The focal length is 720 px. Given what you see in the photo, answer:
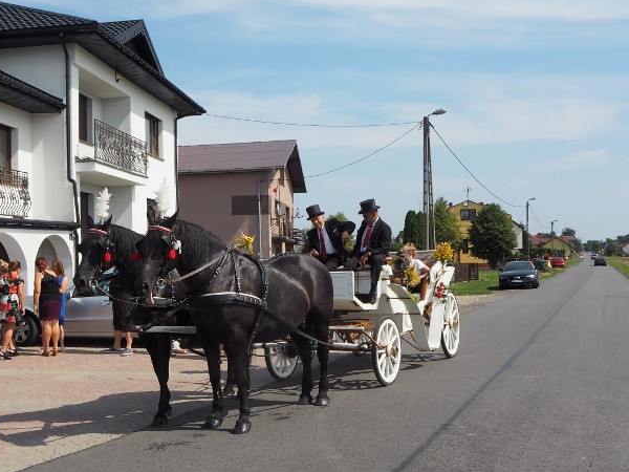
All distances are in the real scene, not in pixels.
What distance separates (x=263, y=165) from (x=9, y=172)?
65.9 feet

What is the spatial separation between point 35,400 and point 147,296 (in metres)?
3.20

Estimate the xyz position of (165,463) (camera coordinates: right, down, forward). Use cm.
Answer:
(-122, 185, 579)

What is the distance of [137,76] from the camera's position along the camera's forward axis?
66.5 feet

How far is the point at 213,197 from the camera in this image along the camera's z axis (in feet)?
118

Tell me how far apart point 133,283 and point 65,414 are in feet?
6.67

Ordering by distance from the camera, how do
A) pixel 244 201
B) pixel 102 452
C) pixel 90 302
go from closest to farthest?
pixel 102 452 → pixel 90 302 → pixel 244 201

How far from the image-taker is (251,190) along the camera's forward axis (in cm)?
3579

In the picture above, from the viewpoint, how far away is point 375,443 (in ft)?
20.8

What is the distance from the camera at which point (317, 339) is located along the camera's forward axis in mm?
8309

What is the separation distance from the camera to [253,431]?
685 centimetres

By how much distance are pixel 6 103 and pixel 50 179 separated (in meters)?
2.13

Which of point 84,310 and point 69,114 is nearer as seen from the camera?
point 84,310

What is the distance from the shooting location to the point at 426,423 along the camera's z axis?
7.07 m

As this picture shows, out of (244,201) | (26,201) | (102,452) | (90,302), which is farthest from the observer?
(244,201)

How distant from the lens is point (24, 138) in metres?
17.1

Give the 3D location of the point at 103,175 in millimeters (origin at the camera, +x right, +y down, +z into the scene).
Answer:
(-5539, -1581, 18510)

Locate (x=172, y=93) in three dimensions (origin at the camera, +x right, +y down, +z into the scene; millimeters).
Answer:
(-4527, -4529, 22603)

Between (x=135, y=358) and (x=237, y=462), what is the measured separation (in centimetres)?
680

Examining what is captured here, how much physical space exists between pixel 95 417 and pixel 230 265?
2.32 m

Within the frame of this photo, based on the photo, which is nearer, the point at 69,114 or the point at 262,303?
the point at 262,303

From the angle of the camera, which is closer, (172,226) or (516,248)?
(172,226)

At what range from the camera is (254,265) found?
737 cm
